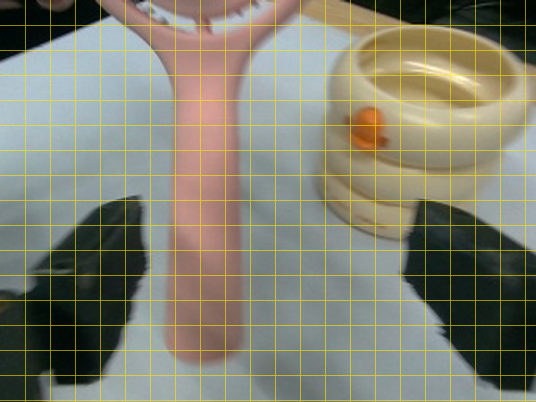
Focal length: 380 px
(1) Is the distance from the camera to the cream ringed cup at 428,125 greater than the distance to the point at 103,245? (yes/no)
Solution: yes
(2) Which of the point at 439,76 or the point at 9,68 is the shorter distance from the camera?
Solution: the point at 439,76
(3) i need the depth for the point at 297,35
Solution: 415 mm
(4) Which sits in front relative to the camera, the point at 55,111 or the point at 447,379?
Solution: the point at 447,379
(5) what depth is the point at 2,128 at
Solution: 326 mm
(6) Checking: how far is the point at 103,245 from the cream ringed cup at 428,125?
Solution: 158 mm
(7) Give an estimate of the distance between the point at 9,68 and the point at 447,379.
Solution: 478 mm
